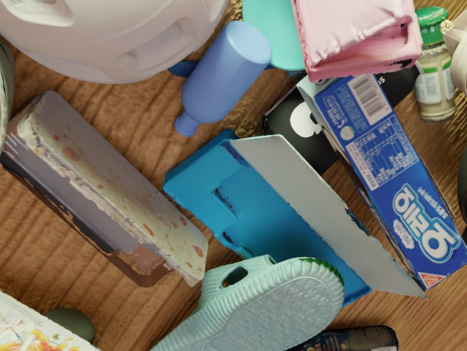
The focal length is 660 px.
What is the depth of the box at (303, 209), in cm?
67.3
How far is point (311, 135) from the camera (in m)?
0.586
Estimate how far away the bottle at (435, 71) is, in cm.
65.1
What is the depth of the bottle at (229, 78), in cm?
59.9
